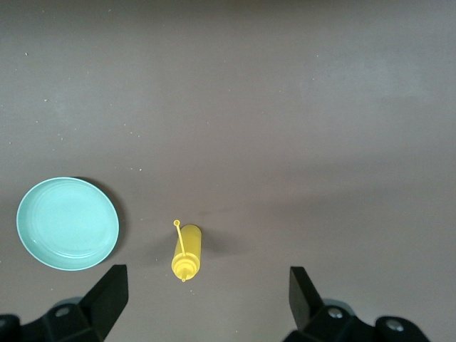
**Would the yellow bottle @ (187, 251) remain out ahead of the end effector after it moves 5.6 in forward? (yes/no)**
yes

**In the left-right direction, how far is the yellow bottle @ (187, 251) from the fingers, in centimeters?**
5.9 cm to the left

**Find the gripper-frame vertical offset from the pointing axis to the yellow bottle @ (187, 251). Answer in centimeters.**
11.0 cm down

